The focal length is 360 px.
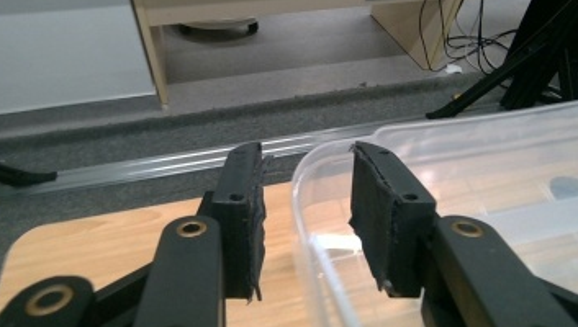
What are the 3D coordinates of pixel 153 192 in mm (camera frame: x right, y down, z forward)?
(-427, 89, 1098)

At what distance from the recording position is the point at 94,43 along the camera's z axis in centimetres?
109.9

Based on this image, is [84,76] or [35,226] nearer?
[35,226]

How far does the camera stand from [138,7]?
107.8 centimetres

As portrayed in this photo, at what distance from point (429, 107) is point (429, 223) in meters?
1.500

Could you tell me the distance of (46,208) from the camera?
1.024 metres

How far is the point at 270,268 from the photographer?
1.011 feet

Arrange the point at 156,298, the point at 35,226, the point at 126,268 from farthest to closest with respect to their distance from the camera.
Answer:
the point at 35,226, the point at 126,268, the point at 156,298

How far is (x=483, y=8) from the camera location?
1.923 meters

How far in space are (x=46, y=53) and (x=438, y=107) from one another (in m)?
1.434

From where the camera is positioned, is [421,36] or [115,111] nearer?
[115,111]

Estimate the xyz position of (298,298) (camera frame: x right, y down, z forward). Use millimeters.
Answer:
(8, 109, 292)

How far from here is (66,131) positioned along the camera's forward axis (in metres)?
1.253

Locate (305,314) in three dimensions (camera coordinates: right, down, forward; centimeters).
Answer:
(1.3, 11.9, 28.5)

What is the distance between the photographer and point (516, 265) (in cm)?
6.5

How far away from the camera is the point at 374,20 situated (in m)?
1.944

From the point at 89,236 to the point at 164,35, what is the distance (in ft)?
5.420

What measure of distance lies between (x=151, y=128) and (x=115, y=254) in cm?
106.6

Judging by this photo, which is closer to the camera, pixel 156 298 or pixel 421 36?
pixel 156 298

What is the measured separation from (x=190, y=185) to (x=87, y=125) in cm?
51.2

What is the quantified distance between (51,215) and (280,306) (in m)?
1.001

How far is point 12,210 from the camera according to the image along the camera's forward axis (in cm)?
101.3

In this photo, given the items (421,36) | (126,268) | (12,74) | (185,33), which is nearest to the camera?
(126,268)
